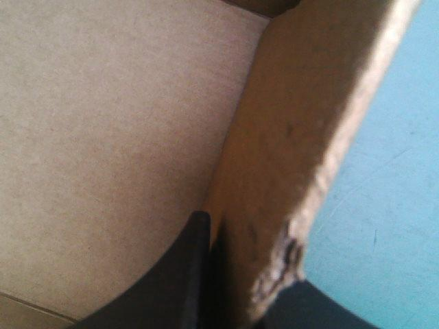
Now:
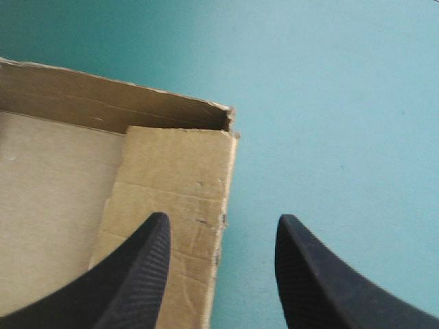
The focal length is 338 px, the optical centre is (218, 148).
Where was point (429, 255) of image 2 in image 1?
out of view
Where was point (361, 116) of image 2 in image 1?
out of view
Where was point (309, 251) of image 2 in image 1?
on the gripper
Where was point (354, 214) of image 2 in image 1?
out of view
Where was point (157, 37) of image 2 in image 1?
out of view
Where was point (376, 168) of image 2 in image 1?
out of view
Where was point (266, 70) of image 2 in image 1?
out of view
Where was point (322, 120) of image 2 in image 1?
out of view
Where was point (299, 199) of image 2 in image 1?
out of view
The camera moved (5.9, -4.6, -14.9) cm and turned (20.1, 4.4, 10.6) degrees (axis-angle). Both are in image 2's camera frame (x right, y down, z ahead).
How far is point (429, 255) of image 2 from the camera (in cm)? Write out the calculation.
Match in image 1: out of view, so can't triangulate
Estimated depth ≈ 31.9 cm
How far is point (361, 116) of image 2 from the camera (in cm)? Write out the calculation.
Match in image 1: out of view, so can't triangulate
Estimated depth ≈ 33.7 cm
